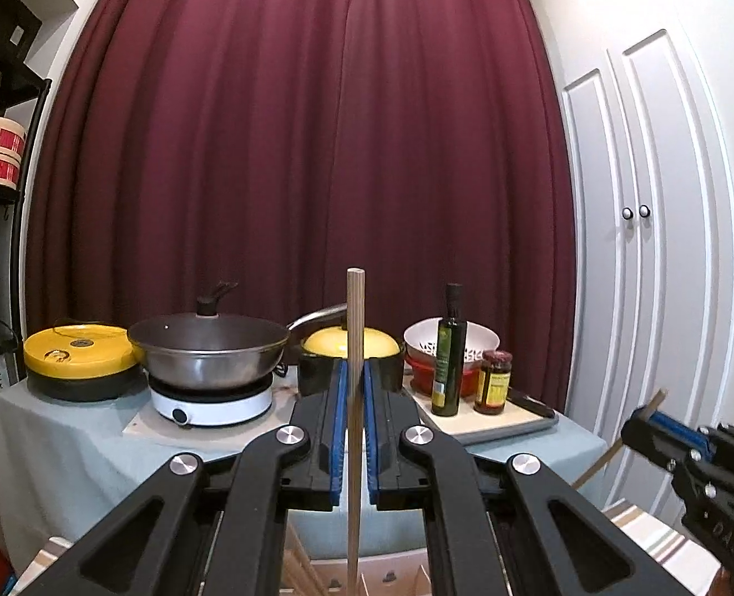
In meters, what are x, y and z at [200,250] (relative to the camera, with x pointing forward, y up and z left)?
(0.897, 0.133, 0.480)

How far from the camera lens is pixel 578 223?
100.2cm

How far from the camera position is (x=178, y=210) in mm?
852

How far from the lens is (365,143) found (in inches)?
35.49

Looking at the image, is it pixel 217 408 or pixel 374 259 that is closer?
pixel 217 408

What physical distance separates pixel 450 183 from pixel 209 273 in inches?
29.73

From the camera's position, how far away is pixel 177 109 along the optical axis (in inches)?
30.87

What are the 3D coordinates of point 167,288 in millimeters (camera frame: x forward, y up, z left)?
(858, 23, 569)

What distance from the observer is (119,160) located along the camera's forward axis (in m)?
0.773

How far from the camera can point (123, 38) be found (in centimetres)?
66.5

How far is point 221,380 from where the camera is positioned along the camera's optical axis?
518mm

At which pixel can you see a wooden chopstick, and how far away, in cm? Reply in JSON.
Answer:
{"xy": [354, 314], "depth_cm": 11.2}

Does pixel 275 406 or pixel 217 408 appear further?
pixel 275 406

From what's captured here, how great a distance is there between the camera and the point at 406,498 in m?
0.067

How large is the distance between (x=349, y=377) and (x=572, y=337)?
1.069 metres

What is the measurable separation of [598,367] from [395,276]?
28.80 inches

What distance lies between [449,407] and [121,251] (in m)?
0.970

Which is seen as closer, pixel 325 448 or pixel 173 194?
pixel 325 448
